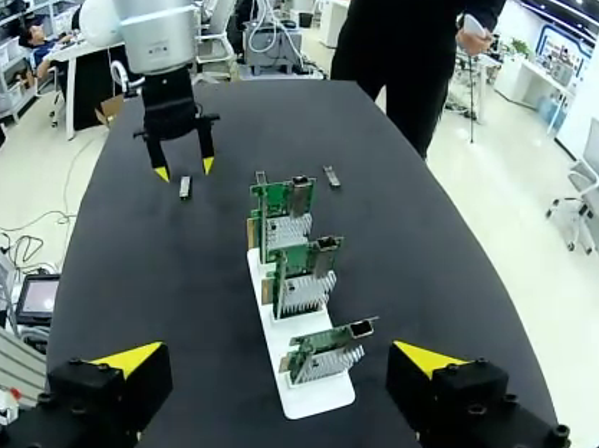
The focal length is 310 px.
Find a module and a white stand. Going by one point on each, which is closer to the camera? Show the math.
Module: at (321, 355), depth: about 22.1 cm
White stand: at (303, 401), depth: about 29.5 cm
Depths: 22.1 < 29.5
Closer to the camera: module
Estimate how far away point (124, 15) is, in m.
0.238
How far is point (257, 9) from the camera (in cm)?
212.5
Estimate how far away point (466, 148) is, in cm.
214.3
